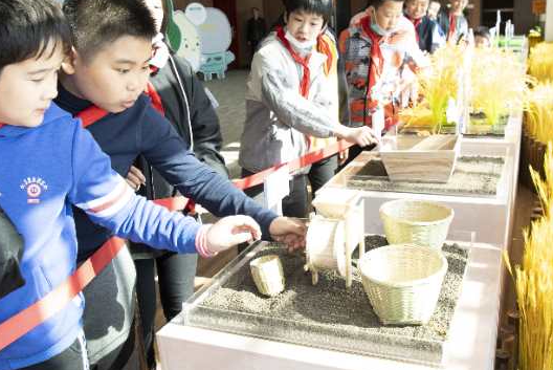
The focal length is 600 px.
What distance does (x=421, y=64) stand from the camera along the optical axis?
10.4ft

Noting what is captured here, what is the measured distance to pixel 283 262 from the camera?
1.19m

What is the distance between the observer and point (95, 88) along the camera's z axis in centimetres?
126

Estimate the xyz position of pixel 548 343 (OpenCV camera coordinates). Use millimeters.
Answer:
(510, 297, 1103)

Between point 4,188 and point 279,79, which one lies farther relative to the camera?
point 279,79

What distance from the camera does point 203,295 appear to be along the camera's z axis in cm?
110

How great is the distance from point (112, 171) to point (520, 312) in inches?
37.5

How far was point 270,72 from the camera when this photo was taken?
2233mm

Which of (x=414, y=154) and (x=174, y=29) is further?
(x=174, y=29)

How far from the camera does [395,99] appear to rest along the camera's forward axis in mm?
3205

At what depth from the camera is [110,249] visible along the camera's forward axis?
4.45ft

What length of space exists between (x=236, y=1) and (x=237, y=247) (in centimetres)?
1508

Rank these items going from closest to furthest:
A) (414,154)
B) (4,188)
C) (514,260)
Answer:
(4,188), (414,154), (514,260)

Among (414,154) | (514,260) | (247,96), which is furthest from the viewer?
(247,96)

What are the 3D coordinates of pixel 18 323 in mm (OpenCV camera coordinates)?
(-460, 247, 1079)

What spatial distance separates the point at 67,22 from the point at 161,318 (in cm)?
173

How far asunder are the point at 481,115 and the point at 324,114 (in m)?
0.77

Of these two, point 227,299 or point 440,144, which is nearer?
point 227,299

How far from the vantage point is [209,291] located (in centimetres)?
112

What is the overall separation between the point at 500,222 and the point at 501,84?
3.73 feet

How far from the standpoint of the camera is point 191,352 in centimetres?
103

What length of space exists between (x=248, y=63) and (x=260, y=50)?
15084mm

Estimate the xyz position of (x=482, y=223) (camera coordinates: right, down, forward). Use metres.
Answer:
(0.56, 0.11, 1.60)
